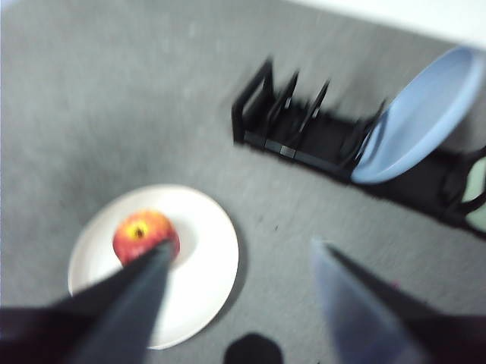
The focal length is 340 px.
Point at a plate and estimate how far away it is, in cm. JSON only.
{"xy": [209, 265], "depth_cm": 42.8}
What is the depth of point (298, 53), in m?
0.66
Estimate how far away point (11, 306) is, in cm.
40.5
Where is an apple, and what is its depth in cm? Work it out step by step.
Location: (145, 236)
Edge pixels: (112, 241), (175, 230)
Size in pixels = √((175 − 112)² + (241 − 230)²) = 64 px
Physical size ≈ 7.0 cm
Depth = focal length × physical size / size in pixels = 340 × 7.0 / 64 = 37.2 cm
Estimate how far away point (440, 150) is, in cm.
50.5
